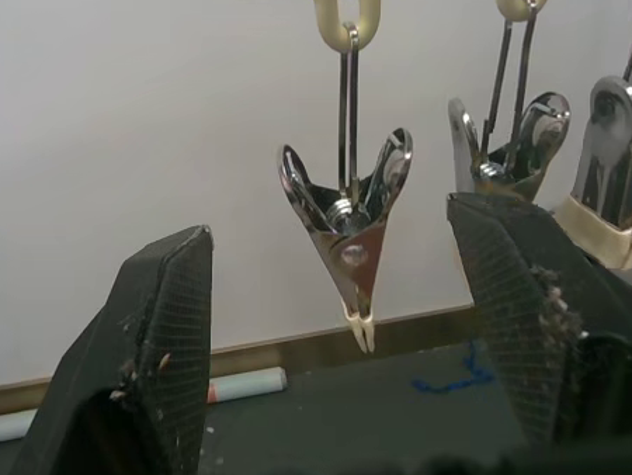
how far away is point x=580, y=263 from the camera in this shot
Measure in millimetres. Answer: 75 millimetres
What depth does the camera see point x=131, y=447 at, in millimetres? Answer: 68 millimetres
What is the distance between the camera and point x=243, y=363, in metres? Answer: 0.866 metres
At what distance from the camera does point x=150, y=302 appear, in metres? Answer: 0.075 metres
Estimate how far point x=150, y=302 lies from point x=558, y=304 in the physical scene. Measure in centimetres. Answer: 5.2 centimetres
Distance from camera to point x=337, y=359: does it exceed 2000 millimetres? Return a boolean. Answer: false
